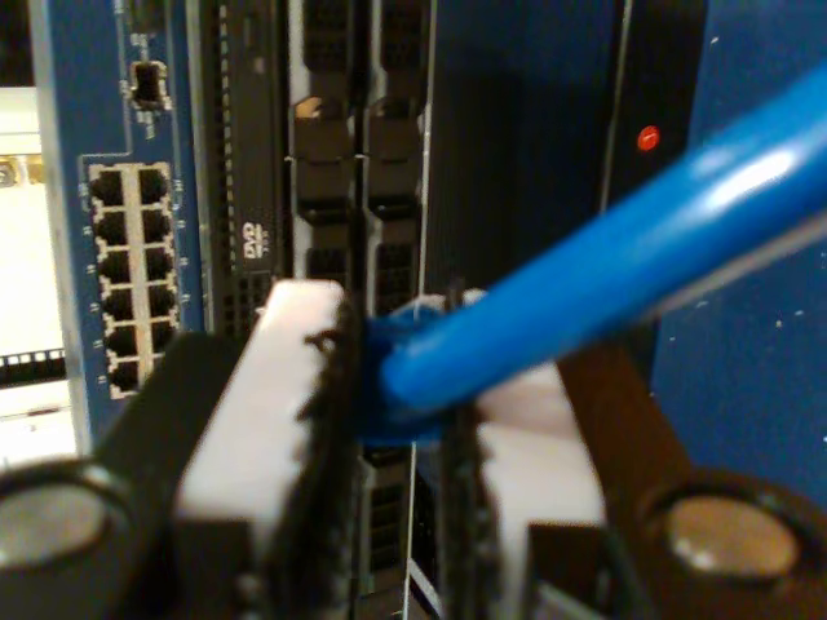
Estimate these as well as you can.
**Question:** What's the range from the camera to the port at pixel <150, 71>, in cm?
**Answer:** About 26.5 centimeters from the camera.

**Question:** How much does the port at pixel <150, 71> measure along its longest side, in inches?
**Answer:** That's around 0.6 inches.

